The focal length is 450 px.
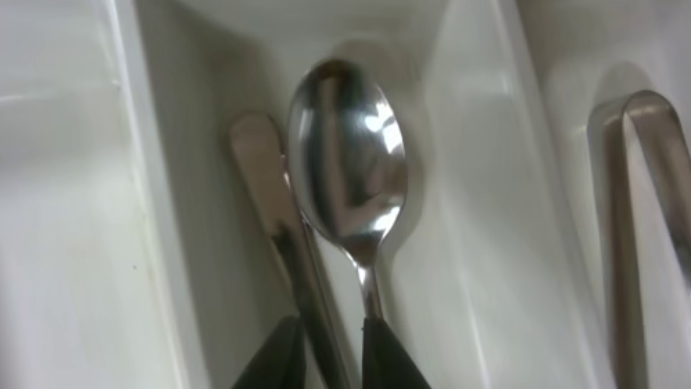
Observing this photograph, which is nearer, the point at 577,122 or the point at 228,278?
the point at 228,278

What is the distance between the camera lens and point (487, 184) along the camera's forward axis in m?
0.15

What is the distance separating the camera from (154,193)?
0.11 meters

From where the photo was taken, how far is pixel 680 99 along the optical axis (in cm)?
17.7

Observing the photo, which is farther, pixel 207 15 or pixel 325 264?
pixel 325 264

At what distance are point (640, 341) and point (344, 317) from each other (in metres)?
0.12

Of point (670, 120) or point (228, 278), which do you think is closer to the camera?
point (228, 278)

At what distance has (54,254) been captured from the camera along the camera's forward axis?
144 mm

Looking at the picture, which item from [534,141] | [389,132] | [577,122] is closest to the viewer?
[534,141]

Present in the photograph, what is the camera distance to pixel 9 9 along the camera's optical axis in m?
0.11

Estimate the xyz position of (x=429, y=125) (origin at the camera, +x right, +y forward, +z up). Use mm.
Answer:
(31, 168, 26)

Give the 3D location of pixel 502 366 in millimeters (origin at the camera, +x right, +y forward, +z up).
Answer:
(55, 163, -60)

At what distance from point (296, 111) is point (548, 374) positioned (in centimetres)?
11.6

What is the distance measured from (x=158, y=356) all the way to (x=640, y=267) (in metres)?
0.18

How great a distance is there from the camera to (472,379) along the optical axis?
0.17m

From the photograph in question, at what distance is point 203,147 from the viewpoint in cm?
13.7

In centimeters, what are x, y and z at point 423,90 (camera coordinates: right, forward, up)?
(2.9, 16.6, 3.8)

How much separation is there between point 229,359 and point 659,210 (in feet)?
0.55

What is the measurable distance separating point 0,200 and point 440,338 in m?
0.16

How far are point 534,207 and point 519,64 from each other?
42mm

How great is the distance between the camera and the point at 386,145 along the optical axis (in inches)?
6.06

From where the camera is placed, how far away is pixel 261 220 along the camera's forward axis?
0.16 metres

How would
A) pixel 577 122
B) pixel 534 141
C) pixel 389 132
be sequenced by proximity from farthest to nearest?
pixel 577 122 → pixel 389 132 → pixel 534 141
